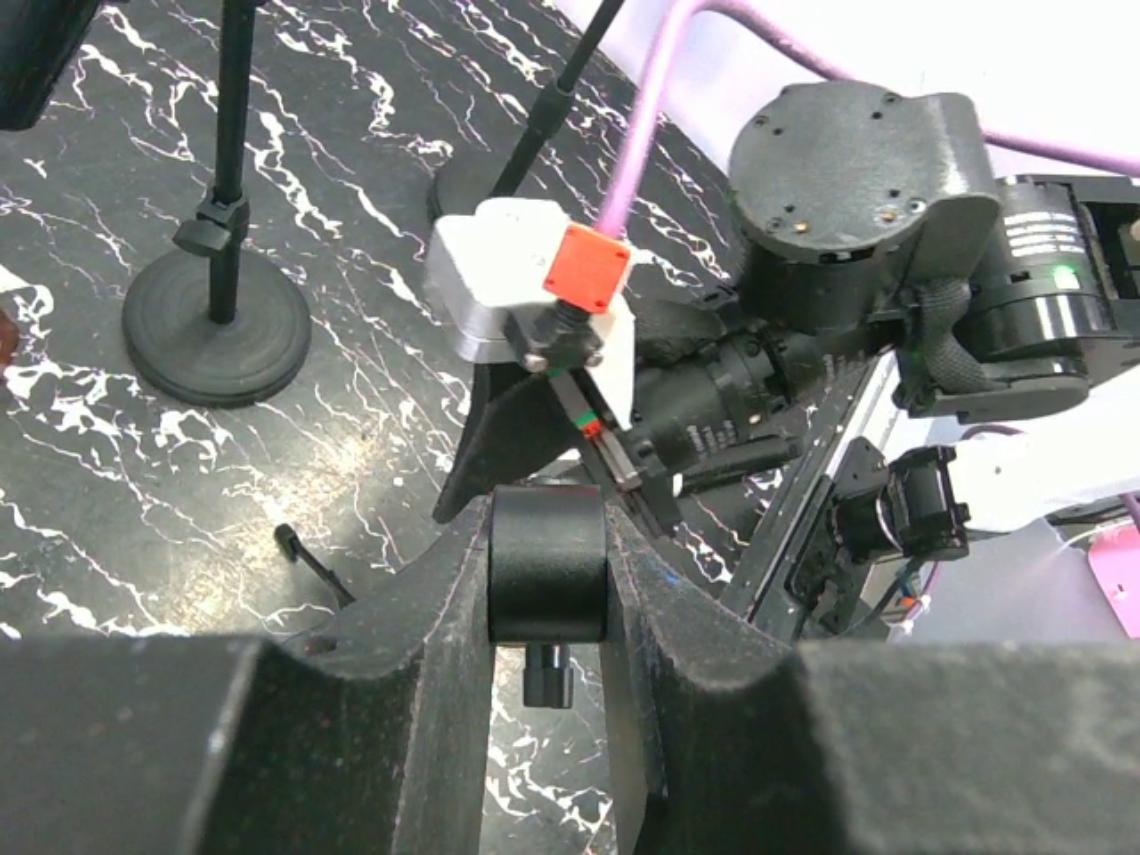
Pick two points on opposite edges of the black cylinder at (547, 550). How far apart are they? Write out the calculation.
Real size ≈ 2.9 cm
Endpoints: (547, 487), (547, 643)
Size in pixels = 643 - 487 = 156 px
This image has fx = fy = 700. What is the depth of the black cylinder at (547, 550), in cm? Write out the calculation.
Depth = focal length · real size / size in pixels = 700 · 2.9 / 156 = 13.0 cm
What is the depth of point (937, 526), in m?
0.529
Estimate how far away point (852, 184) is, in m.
0.188
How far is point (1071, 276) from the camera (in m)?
0.232
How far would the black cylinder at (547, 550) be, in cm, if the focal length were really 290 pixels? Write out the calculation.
Depth = focal length · real size / size in pixels = 290 · 2.9 / 156 = 5.4 cm
